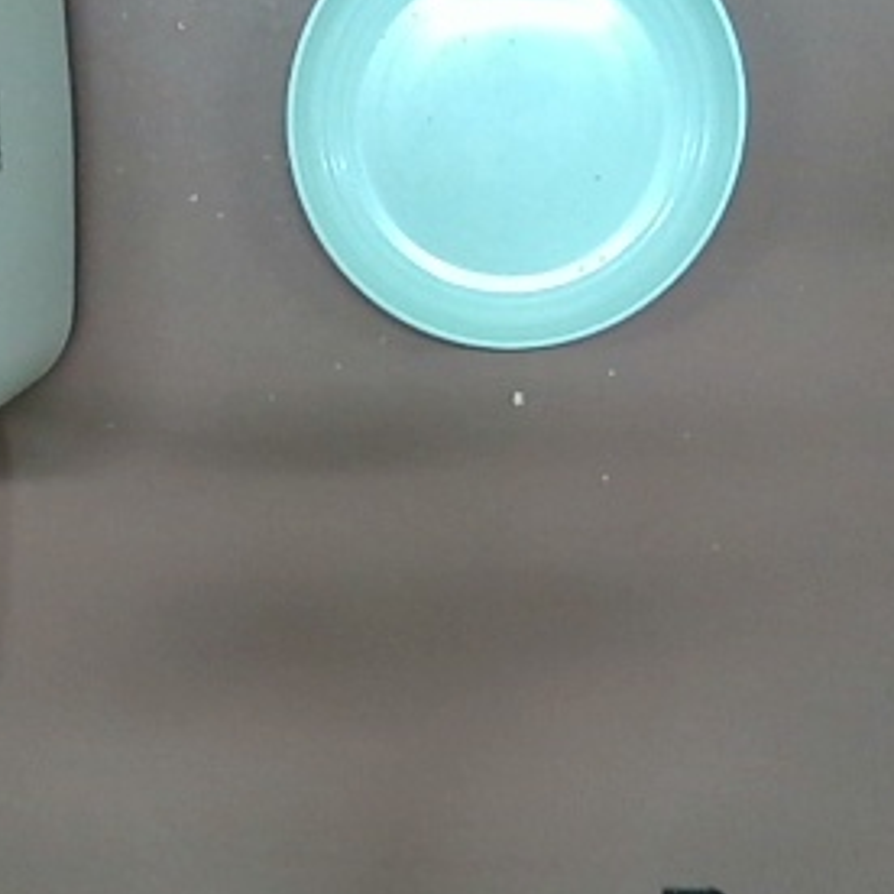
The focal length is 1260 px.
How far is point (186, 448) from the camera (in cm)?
61.1
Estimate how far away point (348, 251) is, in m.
0.566
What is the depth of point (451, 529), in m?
0.619
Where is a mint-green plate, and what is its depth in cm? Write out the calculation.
Position in the image: (516, 79)
Endpoints: (289, 114), (743, 114)
Apparent size = 743 - 289 = 454 px
Physical size ~ 19.8 cm
Distance = focal length * physical size / apparent size = 1260 * 19.8 / 454 = 55.0 cm
